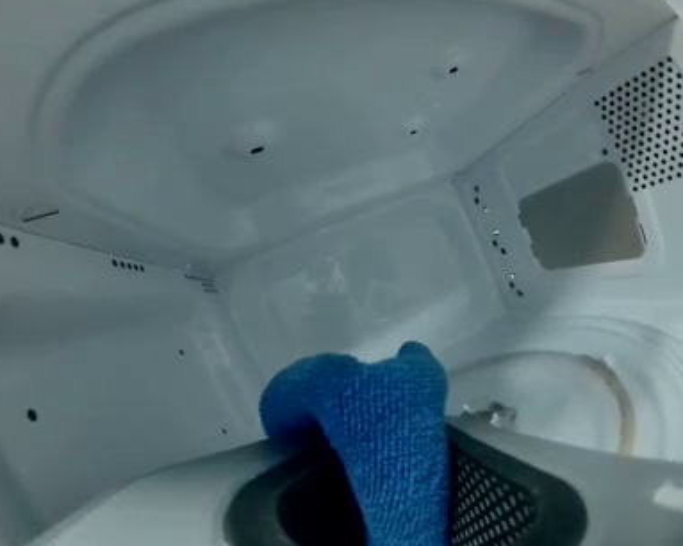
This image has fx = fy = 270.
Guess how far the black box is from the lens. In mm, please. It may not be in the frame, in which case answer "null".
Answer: null
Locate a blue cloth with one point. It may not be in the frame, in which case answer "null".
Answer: (373,461)
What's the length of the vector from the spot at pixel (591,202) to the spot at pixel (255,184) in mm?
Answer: 234
